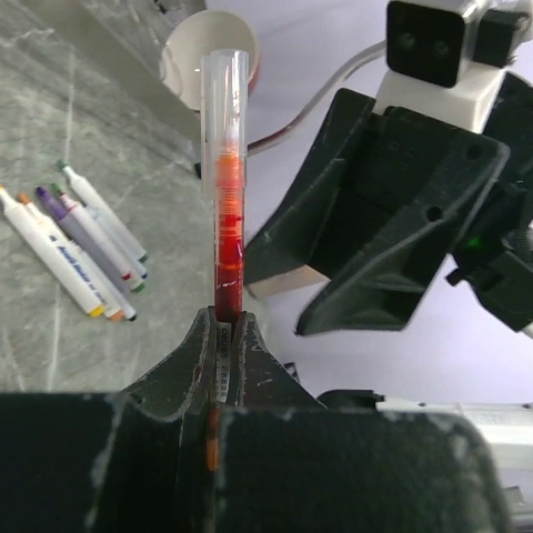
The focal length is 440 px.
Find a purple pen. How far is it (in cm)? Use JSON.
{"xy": [69, 224], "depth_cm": 30.8}
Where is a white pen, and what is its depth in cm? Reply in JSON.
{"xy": [24, 224], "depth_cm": 27.0}
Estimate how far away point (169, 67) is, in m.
0.498
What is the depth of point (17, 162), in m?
0.288
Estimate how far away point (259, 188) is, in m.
0.783
